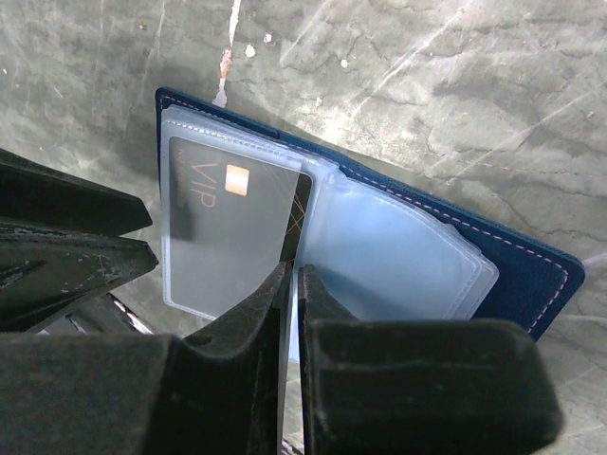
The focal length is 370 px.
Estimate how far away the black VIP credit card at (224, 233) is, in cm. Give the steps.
Real size: about 5.3 cm
Endpoints: (169, 221), (296, 250)
Size in the image = sqrt((296 - 169)^2 + (250 - 221)^2) = 130 px
Depth = focal length * real size / size in the image = 370 * 5.3 / 130 = 15.1 cm
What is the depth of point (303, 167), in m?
0.127
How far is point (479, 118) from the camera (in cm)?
10.2
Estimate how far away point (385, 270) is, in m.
0.125
